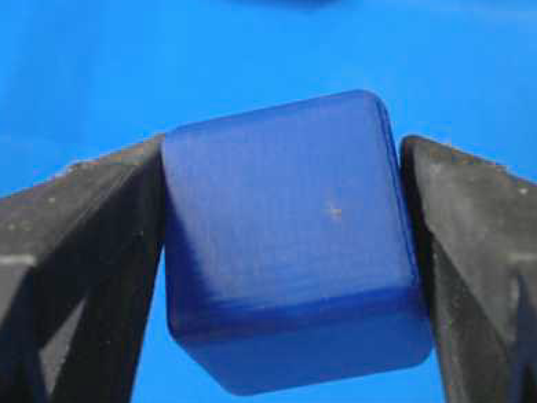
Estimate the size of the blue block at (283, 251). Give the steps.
True span: about 4.5 cm
Edge pixels: (256, 111), (310, 384)
Span in the image = sqrt((310 - 256)^2 + (384 - 111)^2) = 278 px
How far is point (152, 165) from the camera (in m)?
0.139
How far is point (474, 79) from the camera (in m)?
0.645
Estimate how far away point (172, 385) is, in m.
0.467
